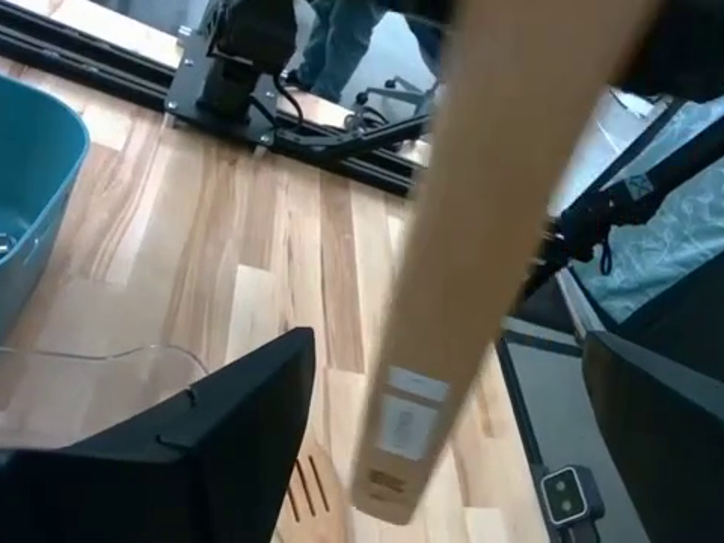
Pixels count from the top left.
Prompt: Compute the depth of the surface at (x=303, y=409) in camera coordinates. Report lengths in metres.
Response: Looks like 0.100 m.

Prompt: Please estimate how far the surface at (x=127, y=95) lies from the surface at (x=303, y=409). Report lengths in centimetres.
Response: I'd say 58.1 cm.

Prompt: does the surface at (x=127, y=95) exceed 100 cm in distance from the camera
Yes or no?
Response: no

